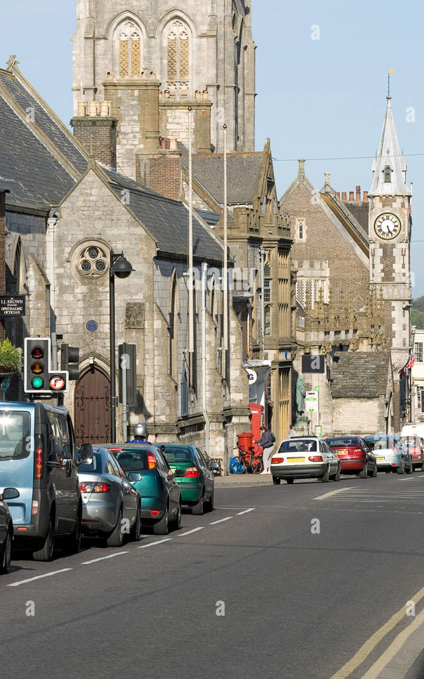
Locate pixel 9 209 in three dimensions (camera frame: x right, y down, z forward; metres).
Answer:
(-5.82, -3.76, 41.28)

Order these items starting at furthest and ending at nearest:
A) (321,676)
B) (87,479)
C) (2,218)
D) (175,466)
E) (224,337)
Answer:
(224,337) > (2,218) > (175,466) > (87,479) > (321,676)

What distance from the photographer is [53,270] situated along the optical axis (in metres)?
44.1

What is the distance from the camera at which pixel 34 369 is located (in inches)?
1068

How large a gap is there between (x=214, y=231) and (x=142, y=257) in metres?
13.3

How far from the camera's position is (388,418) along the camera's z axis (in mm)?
79424

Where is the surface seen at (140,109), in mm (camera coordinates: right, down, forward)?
(-3045, -9805, 60797)

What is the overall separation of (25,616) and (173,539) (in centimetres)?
881

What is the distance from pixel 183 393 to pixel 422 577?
3004 cm

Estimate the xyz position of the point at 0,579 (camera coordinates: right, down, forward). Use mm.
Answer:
(-2428, 2770, 16578)

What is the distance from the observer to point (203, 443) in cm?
4975

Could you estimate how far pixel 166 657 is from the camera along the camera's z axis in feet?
36.6

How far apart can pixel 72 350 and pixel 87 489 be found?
8.94 m

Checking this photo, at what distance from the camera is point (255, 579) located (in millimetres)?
16528

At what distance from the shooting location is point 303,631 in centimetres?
1270

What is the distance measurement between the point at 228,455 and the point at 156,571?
34.3 meters

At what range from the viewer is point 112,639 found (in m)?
12.1

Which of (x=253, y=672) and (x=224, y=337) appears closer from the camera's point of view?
(x=253, y=672)

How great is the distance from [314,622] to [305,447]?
1055 inches

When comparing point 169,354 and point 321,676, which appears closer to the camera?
point 321,676

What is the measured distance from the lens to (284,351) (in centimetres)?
6269

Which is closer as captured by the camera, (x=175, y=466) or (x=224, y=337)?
(x=175, y=466)

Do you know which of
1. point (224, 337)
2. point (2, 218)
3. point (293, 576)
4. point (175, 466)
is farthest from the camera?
point (224, 337)
